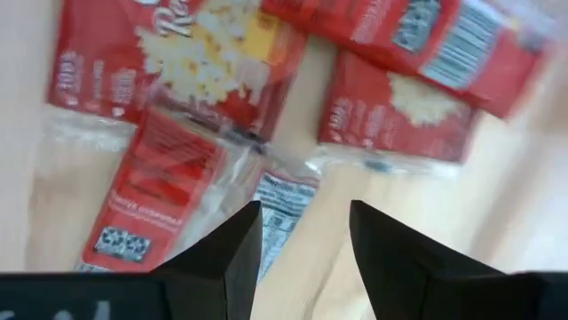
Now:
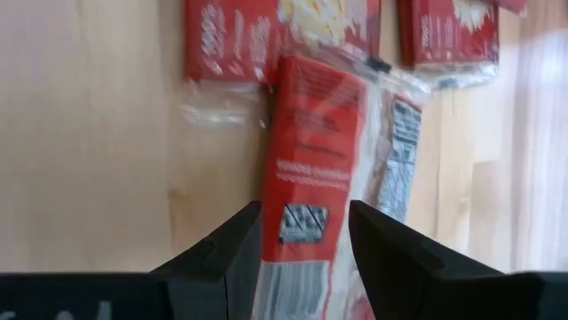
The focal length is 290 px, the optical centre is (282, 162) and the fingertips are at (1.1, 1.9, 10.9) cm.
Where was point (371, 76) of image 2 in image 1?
[235, 144]
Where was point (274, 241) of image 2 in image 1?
[89, 248]
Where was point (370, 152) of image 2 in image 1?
[212, 209]
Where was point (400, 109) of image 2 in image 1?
[270, 181]
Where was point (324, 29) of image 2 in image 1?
[198, 88]
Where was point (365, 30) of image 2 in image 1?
[258, 96]
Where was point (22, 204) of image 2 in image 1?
out of view
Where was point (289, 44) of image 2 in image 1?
[153, 93]
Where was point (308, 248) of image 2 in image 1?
[125, 263]
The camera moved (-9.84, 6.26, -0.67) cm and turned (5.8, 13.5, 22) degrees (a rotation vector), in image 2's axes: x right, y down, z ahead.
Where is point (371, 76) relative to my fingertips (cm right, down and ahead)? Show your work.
Same point in image 1: (235, 144)
Lens distortion: small
Corrected for the turn = (235, 144) rotated by (-5.8, -13.5, -22) degrees = (164, 207)
Parallax in x = 164 - 371 = -207 px
Pixels from centre = 164 - 282 = -118 px
Depth = (focal length * move right - pixels from centre * move ahead) / parallax = (290 * (-9.84) - (-118) * (-0.67)) / (-207) = (-2853.6 - 79.06) / (-207) = -2932.66 / (-207) = 14.2 cm
Right of the camera = (x - centre x) * depth / focal length = (371 - 282) * 14.2 / 290 = 4.4 cm
Down from the camera = (y - centre y) * depth / focal length = (76 - 162) * 14.2 / 290 = -4.2 cm
From the fingertips = (right, down, depth) - fingertips = (4.4, -4.2, 14.2) - (1.1, 1.9, 10.9) = (3.3, -6.1, 3.3) cm
Would the fingertips close on that exact spot? no
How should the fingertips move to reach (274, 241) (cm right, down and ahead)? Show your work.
Same point in image 1: (89, 248)
Lens distortion: small
Corrected for the turn = (89, 248) rotated by (-5.8, -13.5, -22) degrees = (27, 403)
Parallax in x = 27 - 274 = -247 px
Pixels from centre = 27 - 282 = -255 px
Depth = (focal length * move right - pixels from centre * move ahead) / parallax = (290 * (-9.84) - (-255) * (-0.67)) / (-247) = (-2853.6 - 170.85) / (-247) = -3024.45 / (-247) = 12.2 cm
Right of the camera = (x - centre x) * depth / focal length = (274 - 282) * 12.2 / 290 = -0.3 cm
Down from the camera = (y - centre y) * depth / focal length = (241 - 162) * 12.2 / 290 = 3.3 cm
From the fingertips = (right, down, depth) - fingertips = (-0.3, 3.3, 12.2) - (1.1, 1.9, 10.9) = (-1.4, 1.4, 1.3) cm
Would the fingertips close on that exact spot? no
